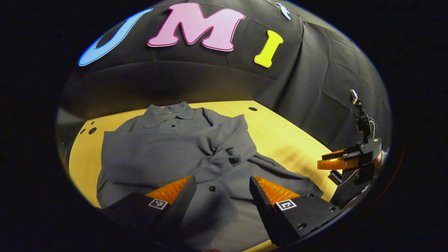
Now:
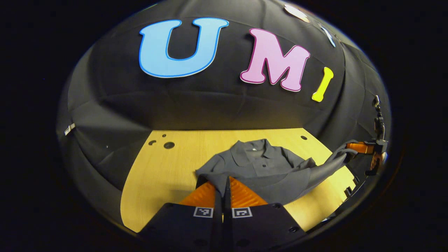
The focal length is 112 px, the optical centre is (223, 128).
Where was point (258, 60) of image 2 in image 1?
[171, 25]
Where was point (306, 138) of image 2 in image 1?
[255, 109]
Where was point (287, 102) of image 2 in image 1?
[217, 65]
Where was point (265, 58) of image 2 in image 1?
[179, 22]
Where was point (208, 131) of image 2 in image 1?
[130, 111]
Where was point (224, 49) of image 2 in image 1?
[137, 25]
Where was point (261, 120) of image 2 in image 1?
[186, 90]
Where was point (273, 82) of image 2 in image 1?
[190, 42]
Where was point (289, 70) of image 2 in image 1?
[213, 29]
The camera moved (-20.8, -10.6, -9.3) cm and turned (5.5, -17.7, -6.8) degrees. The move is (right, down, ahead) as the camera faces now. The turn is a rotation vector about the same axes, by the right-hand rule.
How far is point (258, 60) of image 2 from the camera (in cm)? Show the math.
Match in image 1: (171, 25)
Lens distortion: too large to triangulate
Estimated depth: about 34.9 cm
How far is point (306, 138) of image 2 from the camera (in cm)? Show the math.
Match in image 1: (255, 109)
Lens distortion: too large to triangulate
Estimated depth: about 61.8 cm
